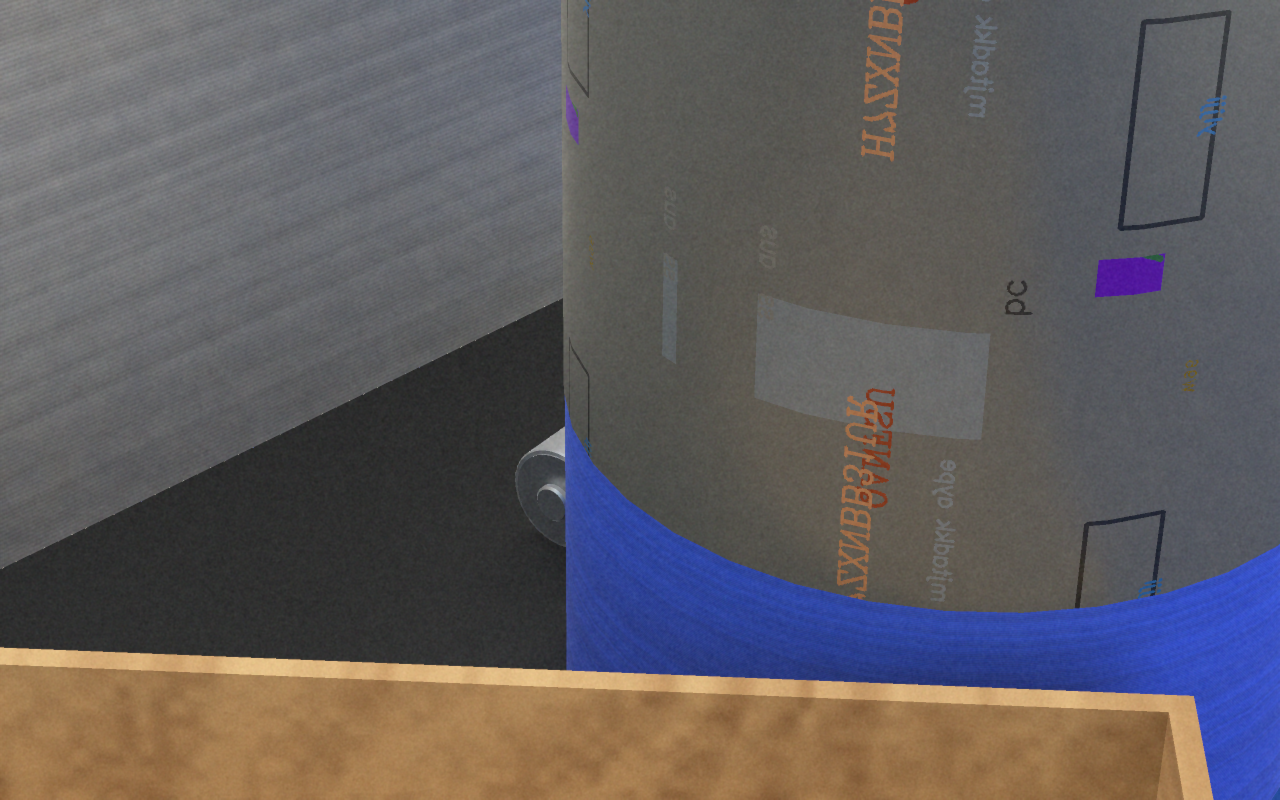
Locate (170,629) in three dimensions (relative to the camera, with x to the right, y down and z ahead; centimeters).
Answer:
(-5.8, 2.8, 33.6)

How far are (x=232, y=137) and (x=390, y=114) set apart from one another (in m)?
0.027

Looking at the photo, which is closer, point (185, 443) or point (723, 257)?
point (723, 257)

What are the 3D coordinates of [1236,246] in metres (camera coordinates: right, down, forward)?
(0.056, -0.014, 0.256)

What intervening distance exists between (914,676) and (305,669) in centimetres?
6.1

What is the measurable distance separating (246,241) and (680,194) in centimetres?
10.8

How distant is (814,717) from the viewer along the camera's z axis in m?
0.269

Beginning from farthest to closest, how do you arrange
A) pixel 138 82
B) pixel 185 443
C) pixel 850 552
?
pixel 185 443 > pixel 138 82 > pixel 850 552

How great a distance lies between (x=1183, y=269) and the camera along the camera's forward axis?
255mm

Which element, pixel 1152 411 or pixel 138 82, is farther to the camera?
pixel 138 82

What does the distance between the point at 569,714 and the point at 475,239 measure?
0.130 m

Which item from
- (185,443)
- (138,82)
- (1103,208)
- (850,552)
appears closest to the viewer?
(1103,208)

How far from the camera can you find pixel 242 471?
14.40 inches

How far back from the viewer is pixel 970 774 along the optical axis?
271 millimetres

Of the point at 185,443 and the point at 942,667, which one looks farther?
the point at 185,443

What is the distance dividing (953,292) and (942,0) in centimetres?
2.9

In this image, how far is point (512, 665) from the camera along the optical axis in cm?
33.0

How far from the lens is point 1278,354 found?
0.876ft

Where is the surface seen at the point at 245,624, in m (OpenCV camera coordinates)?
(-0.048, 0.028, 0.337)

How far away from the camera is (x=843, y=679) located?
0.919ft

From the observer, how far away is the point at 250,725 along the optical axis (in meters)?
0.273

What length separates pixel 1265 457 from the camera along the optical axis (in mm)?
274

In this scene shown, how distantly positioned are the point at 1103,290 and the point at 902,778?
2.12 inches
